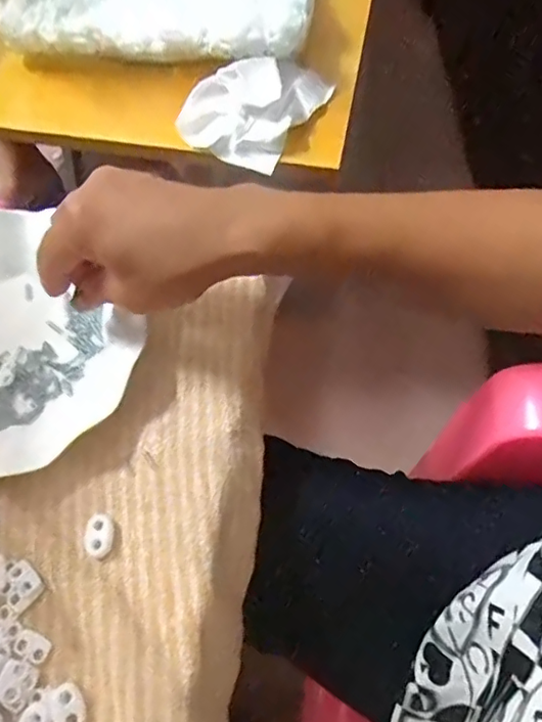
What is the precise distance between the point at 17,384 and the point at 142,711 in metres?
0.20

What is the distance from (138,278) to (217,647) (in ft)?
0.67

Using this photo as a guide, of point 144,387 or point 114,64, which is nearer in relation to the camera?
point 144,387

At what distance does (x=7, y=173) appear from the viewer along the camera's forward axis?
100.4cm

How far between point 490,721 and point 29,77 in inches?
22.68

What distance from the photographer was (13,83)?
0.51m

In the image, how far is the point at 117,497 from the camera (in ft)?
1.08

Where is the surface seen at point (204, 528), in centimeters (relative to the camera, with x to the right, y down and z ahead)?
(-3.7, 9.3, 31.9)

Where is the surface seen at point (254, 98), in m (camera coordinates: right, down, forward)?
(-0.013, -0.205, 0.446)

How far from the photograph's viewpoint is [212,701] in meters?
0.31

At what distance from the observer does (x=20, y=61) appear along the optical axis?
0.50 metres

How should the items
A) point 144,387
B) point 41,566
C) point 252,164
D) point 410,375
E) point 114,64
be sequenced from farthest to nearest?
point 410,375, point 114,64, point 252,164, point 144,387, point 41,566

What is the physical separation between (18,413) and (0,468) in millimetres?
37

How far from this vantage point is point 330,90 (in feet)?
1.53

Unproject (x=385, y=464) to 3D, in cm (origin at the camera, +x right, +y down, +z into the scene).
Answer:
(18.7, 17.0, 93.7)

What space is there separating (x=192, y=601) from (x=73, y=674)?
6.8 centimetres

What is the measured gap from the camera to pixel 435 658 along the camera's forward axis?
30.5cm

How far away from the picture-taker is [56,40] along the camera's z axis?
0.47 meters

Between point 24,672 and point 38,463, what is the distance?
0.344 feet

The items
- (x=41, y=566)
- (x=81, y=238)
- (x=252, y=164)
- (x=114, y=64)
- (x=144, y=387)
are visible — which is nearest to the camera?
(x=81, y=238)

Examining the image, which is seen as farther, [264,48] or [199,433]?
[264,48]

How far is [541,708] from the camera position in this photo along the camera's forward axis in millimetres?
205

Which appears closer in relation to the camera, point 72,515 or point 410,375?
point 72,515
